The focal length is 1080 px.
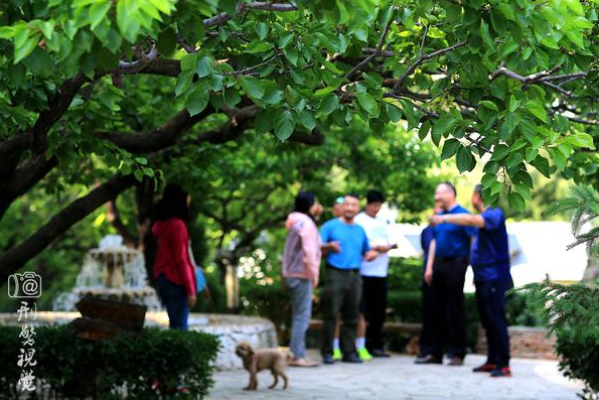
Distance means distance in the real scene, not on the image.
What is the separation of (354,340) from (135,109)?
4462 mm

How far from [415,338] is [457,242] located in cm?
355

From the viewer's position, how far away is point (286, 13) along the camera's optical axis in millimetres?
5140

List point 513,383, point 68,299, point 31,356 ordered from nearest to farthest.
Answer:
1. point 31,356
2. point 513,383
3. point 68,299

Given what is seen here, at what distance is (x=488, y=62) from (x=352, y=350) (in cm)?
819

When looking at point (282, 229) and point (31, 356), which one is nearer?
point (31, 356)

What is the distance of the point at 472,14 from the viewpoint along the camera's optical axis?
458 centimetres

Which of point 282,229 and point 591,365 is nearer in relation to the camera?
point 591,365

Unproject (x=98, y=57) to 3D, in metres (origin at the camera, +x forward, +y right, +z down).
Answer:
(3.90, -0.73, -0.51)

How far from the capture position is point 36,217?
21.2 meters

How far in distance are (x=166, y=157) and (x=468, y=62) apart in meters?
4.51

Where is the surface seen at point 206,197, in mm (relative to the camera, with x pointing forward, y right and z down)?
(12096, -1041, -23)

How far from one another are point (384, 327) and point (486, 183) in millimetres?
11148

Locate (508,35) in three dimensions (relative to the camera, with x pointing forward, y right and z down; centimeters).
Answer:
(494, 96, -75)

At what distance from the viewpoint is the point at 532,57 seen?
201 inches

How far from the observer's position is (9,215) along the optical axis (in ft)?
65.9

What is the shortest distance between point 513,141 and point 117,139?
3961mm

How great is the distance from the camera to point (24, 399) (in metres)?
8.65

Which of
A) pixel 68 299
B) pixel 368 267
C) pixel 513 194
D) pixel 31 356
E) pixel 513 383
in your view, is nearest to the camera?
pixel 513 194

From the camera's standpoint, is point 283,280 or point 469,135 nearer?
point 469,135

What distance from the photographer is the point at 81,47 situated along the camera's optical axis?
3718 millimetres

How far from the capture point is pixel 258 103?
480cm

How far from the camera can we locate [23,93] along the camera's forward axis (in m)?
6.23
